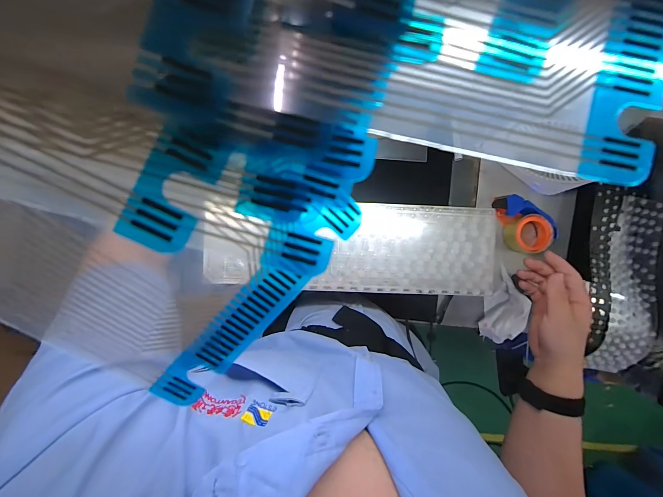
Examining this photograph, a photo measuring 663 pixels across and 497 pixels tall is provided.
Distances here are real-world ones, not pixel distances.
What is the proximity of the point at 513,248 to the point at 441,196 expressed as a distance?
0.204 meters

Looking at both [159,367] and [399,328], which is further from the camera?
[399,328]

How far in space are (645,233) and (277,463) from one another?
923 millimetres

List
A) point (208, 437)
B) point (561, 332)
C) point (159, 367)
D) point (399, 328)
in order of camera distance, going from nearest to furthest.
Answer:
point (208, 437)
point (159, 367)
point (561, 332)
point (399, 328)

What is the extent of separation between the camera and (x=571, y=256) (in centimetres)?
72.2

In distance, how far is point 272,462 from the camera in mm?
178

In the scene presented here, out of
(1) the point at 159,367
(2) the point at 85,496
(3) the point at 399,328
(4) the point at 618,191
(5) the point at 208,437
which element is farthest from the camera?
(4) the point at 618,191

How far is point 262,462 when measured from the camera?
17.8 cm

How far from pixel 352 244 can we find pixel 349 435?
25.5cm

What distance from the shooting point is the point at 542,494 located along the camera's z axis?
1.304 feet

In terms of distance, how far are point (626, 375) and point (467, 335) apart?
0.959 metres

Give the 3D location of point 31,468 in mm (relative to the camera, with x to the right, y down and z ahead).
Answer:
(-163, 120, 166)

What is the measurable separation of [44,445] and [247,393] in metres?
0.120

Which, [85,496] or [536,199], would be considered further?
[536,199]

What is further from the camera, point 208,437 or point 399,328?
point 399,328

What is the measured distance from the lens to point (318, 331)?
436 mm

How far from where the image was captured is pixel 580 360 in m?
0.393

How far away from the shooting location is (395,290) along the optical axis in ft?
1.461

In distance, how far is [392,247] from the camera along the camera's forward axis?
44.5 cm

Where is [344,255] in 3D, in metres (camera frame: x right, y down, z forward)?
(0.018, 0.011, 0.436)

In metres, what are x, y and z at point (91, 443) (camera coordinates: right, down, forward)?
(-0.138, 0.112, 0.176)

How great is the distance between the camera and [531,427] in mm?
415

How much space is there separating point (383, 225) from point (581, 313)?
27.7 centimetres
